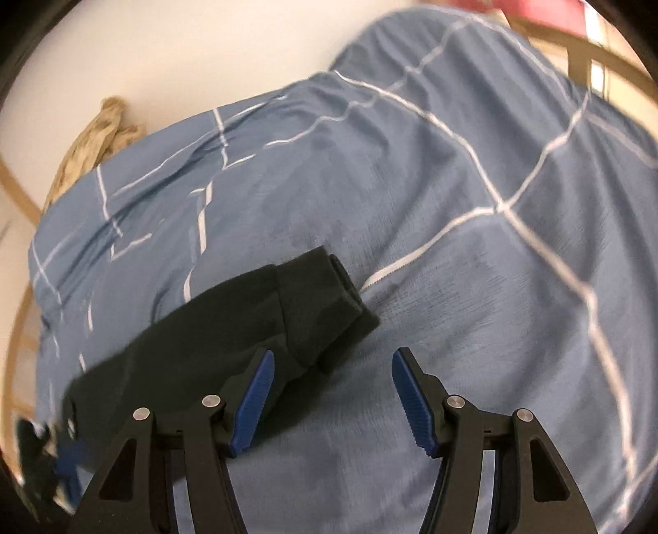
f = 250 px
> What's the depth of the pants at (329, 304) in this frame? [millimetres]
161 millimetres
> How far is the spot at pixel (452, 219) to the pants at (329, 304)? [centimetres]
11.8 centimetres
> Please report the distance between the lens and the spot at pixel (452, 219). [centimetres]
18.1 centimetres
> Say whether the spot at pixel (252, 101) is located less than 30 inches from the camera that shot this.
yes
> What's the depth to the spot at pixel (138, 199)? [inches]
17.3 inches
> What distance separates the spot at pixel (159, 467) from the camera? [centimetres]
4.6 centimetres
